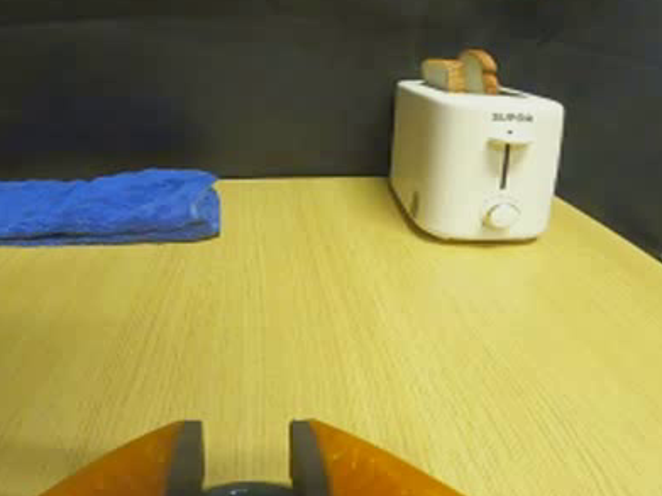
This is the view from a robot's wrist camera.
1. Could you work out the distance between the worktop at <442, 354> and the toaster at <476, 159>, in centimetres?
20.9 cm.
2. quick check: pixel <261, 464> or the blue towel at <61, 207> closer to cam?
Pixel <261, 464>.
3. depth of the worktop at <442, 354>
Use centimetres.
34.0 cm.
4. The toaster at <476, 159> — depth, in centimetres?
45.8 cm.
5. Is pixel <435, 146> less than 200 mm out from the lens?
No.
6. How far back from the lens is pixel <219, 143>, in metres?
0.638 m.
